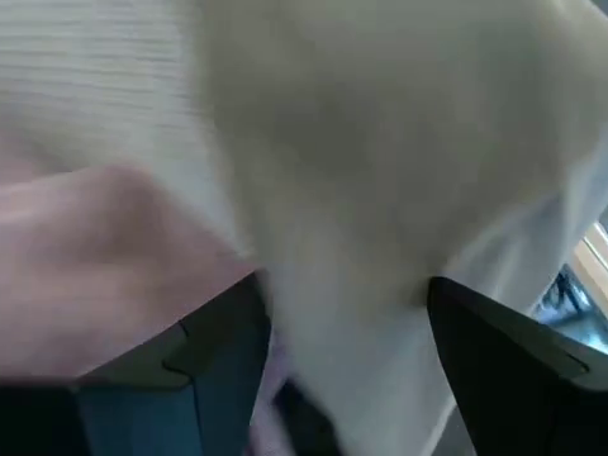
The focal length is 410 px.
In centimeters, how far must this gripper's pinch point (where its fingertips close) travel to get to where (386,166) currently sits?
3.7

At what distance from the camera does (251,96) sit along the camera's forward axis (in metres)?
0.12

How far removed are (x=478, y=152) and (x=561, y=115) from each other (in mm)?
24

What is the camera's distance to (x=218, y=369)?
2.63 inches

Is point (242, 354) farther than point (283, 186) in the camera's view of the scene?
No

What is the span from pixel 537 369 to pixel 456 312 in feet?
0.09

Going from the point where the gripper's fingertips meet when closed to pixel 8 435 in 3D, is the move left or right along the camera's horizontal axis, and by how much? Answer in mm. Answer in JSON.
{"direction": "left", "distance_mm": 40}

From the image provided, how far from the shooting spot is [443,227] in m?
0.11

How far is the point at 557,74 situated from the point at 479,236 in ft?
0.16

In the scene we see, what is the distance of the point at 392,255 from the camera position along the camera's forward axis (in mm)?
114

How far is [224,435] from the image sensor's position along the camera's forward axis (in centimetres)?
7.2

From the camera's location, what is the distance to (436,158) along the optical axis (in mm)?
111

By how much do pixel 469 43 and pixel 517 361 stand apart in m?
0.08

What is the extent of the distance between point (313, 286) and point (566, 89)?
0.09 m

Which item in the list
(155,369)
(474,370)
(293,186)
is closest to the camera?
(155,369)

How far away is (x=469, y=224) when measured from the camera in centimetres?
11.2

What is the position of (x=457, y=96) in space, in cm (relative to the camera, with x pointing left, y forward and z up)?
(-4.2, 11.0, 3.6)

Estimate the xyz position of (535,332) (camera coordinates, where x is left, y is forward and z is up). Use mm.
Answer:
(-41, 70, -18)

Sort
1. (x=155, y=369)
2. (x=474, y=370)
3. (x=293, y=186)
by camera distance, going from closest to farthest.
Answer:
(x=155, y=369) → (x=474, y=370) → (x=293, y=186)

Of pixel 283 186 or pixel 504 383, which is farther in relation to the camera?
pixel 283 186

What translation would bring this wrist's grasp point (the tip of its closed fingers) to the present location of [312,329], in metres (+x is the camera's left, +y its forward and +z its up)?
(0.011, 0.006, -0.010)

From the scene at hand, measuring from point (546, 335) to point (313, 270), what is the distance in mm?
60

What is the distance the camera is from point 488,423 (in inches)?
3.08

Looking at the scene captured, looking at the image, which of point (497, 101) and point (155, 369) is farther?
point (497, 101)

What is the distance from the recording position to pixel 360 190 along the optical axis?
114 millimetres

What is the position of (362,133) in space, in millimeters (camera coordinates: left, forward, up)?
(-16, 111, 26)
